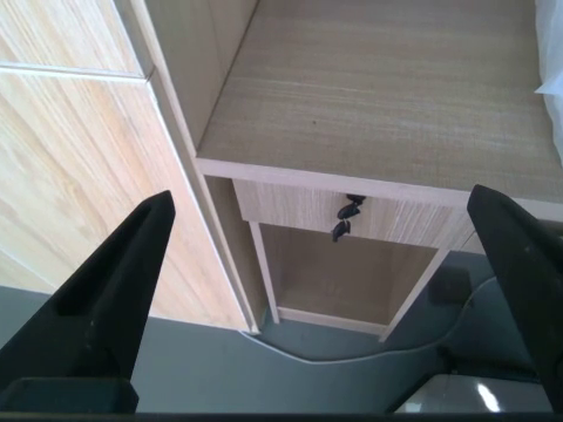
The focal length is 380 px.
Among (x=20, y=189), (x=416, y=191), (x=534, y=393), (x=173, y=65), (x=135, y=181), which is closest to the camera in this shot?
(x=173, y=65)

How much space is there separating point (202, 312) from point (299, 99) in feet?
1.88

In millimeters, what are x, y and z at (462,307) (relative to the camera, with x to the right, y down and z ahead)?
(479, 256, 1002)

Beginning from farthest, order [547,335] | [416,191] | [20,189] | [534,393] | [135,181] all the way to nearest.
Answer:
[534,393], [20,189], [135,181], [416,191], [547,335]

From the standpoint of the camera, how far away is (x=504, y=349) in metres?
0.94

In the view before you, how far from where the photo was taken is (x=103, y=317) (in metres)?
0.08

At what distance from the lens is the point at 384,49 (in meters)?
0.47

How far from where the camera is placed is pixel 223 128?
16.45 inches

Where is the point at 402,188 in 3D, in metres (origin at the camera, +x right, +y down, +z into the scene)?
(0.121, -0.022, 0.380)

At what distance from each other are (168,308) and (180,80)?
63.8 centimetres

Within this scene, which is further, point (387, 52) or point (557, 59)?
point (387, 52)

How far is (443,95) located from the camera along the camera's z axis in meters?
0.43

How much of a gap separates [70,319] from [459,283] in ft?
3.62

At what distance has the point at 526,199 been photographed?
1.201 feet

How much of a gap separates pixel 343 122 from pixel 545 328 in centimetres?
34.6

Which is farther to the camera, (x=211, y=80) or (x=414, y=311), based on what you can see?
(x=414, y=311)

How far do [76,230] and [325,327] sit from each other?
2.158ft

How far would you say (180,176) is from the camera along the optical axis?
0.42m

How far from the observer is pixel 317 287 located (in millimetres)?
923

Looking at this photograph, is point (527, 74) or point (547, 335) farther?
point (527, 74)

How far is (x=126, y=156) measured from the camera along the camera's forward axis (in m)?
0.40

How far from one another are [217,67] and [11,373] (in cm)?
40.0

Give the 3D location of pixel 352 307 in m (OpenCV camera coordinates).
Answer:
(0.168, 0.228, 0.898)
